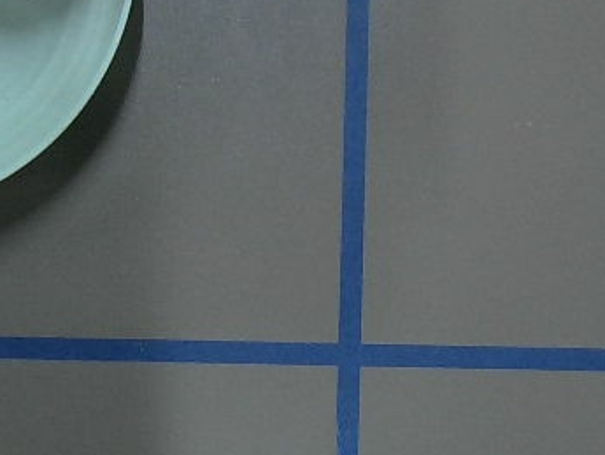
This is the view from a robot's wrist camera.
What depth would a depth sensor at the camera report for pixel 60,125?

about 0.330 m

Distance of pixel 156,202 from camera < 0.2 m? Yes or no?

no

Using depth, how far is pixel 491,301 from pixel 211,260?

about 0.128 m

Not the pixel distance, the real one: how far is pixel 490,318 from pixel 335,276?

about 0.072 m

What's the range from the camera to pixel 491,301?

about 0.373 m

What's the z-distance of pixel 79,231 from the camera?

about 0.358 m

